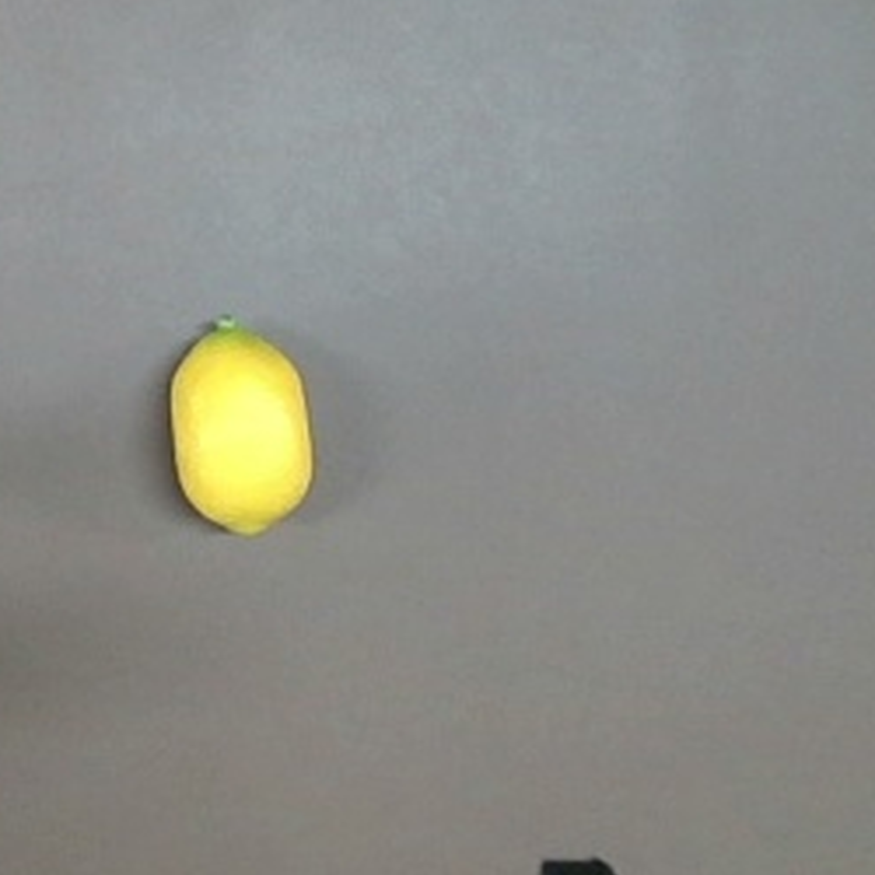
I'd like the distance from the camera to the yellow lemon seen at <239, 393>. Approximately 56.1 centimetres.
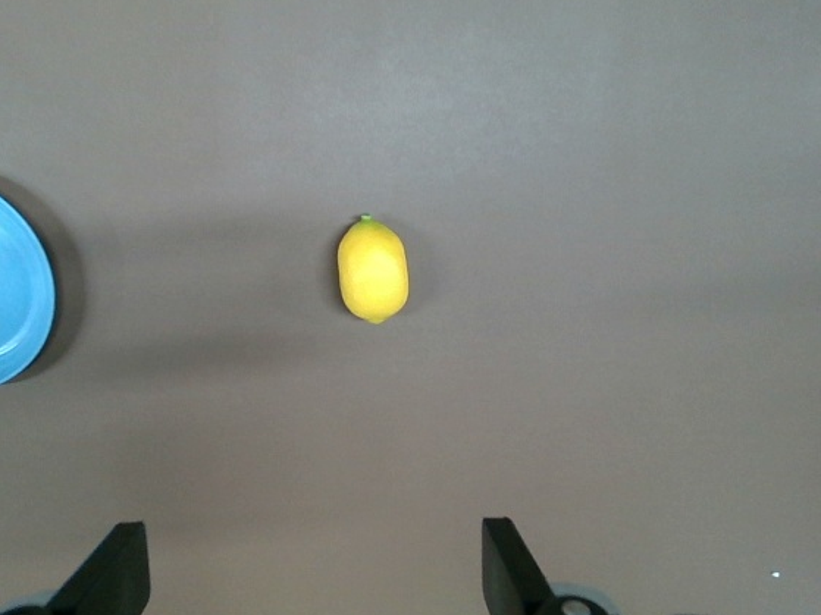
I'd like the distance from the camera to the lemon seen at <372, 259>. Approximately 46.2 centimetres.
